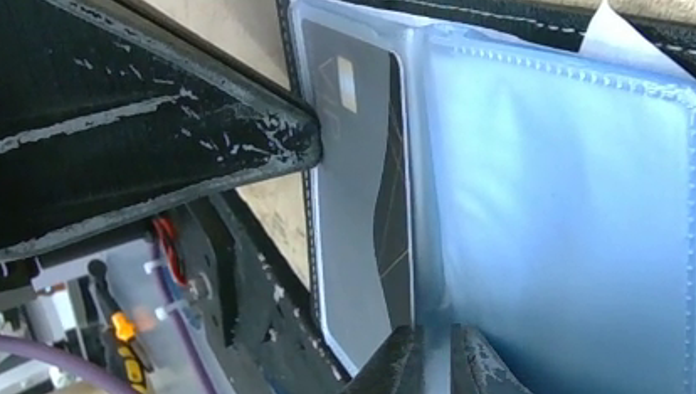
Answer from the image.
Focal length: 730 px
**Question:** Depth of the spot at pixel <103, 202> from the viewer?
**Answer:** Measured from the camera, the spot at pixel <103, 202> is 0.173m away.

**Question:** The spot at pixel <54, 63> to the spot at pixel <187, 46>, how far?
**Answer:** The distance separating the spot at pixel <54, 63> and the spot at pixel <187, 46> is roughly 0.027m.

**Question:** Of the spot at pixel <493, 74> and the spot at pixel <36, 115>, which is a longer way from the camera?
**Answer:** Of the spot at pixel <493, 74> and the spot at pixel <36, 115>, the one with the larger depth is the spot at pixel <36, 115>.

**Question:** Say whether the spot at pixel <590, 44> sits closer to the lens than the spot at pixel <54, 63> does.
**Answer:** yes

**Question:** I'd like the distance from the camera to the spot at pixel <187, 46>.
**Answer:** Seen from the camera, the spot at pixel <187, 46> lies at a depth of 0.167m.

